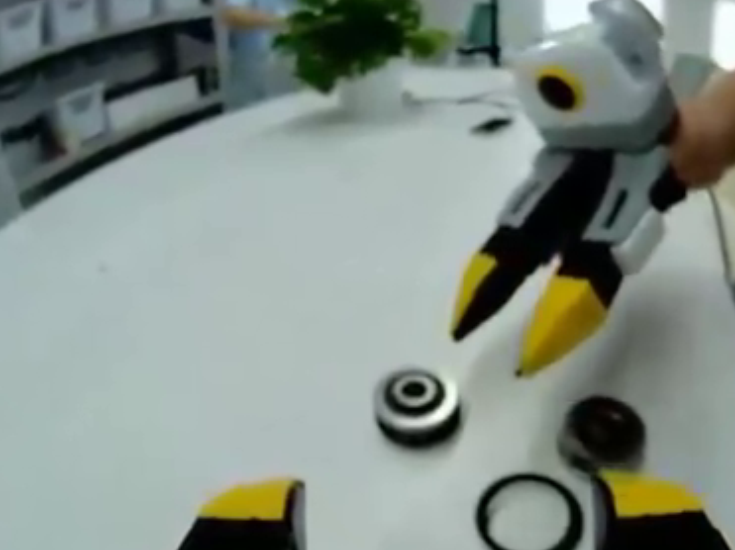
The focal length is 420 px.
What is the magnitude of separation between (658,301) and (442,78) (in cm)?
128.7

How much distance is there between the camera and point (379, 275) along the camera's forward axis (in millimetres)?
321

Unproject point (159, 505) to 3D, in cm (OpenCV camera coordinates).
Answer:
(-11.0, 11.2, 17.1)

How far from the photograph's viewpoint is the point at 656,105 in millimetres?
157

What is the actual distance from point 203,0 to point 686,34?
451.7 cm

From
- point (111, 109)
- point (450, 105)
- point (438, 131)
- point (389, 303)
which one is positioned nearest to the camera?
point (389, 303)

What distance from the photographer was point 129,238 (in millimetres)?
458

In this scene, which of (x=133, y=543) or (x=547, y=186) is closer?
(x=133, y=543)

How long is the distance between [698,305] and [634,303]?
0.182 feet

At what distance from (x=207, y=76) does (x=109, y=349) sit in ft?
8.92

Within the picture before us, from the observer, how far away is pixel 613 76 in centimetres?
15.7

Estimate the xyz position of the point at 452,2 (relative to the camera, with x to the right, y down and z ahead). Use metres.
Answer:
(0.821, -3.095, 3.995)

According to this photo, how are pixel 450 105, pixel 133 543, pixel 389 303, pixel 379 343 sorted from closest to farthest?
pixel 133 543 → pixel 379 343 → pixel 389 303 → pixel 450 105

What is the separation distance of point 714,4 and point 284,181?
5.07 metres

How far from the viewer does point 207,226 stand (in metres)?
0.45

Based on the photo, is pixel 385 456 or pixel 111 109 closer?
pixel 385 456

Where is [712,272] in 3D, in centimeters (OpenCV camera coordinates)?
(29.0, -0.5, 27.2)

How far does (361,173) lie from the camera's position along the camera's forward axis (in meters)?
0.53

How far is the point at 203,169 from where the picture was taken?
0.67 meters

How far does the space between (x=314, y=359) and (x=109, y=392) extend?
14.8cm

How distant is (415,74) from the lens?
1469 millimetres

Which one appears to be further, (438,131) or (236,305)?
(438,131)

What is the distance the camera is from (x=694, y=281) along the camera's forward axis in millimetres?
263
